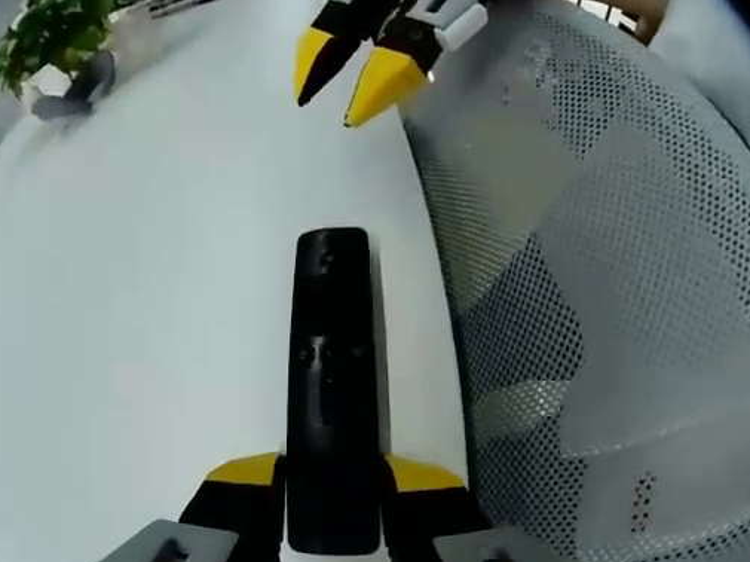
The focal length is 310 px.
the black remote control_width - 36 mm
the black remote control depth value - 120 mm
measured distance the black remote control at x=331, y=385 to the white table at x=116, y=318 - 141 mm
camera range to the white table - 157 mm
